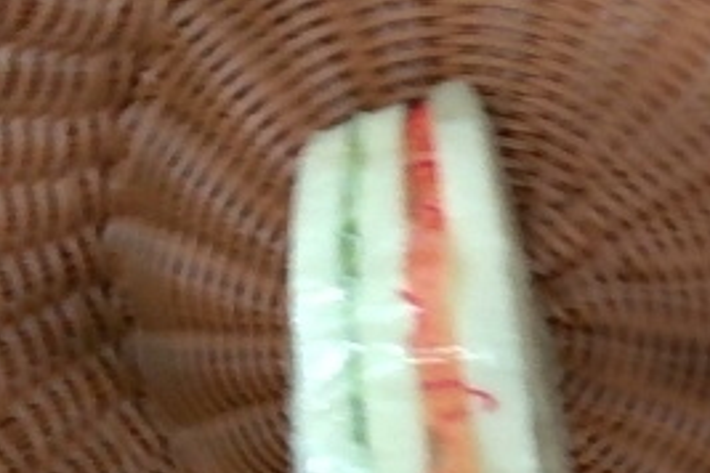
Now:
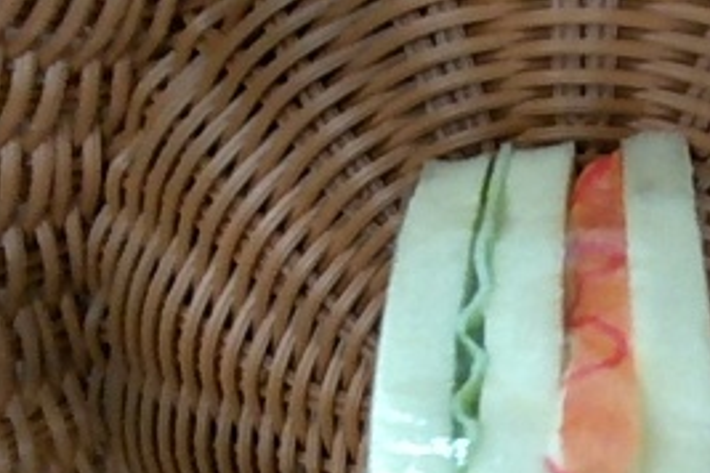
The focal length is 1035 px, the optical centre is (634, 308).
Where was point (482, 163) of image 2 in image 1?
[347, 126]
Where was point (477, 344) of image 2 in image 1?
[352, 234]
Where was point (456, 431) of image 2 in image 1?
[342, 285]
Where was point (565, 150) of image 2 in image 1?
[398, 108]
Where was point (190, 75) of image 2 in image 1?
[149, 114]
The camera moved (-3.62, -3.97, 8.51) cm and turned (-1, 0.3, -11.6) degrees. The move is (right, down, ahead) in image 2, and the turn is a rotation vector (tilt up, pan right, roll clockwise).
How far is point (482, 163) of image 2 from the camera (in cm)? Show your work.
Match in image 1: (347, 126)
Lens distortion: small
Corrected for the turn = (347, 126) rotated by (1, -0.3, 11.6) degrees = (385, 52)
Parallax in y = 52 − 163 = -111 px
Pixels from centre = 52 − 308 = -256 px
Depth = (focal length × move down − pixels from centre × move ahead) / parallax = (1035 × (-3.97) − (-256) × 8.51) / (-111) = (-4108.95 − (-2178.56)) / (-111) = -1930.39 / (-111) = 17.4 cm
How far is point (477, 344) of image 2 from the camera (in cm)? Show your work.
Match in image 1: (352, 234)
Lens distortion: small
Corrected for the turn = (352, 234) rotated by (1, -0.3, 11.6) degrees = (368, 160)
Parallax in y = 160 − 344 = -184 px
Pixels from centre = 160 − 308 = -148 px
Depth = (focal length × move down − pixels from centre × move ahead) / parallax = (1035 × (-3.97) − (-148) × 8.51) / (-184) = (-4108.95 − (-1259.48)) / (-184) = -2849.47 / (-184) = 15.5 cm
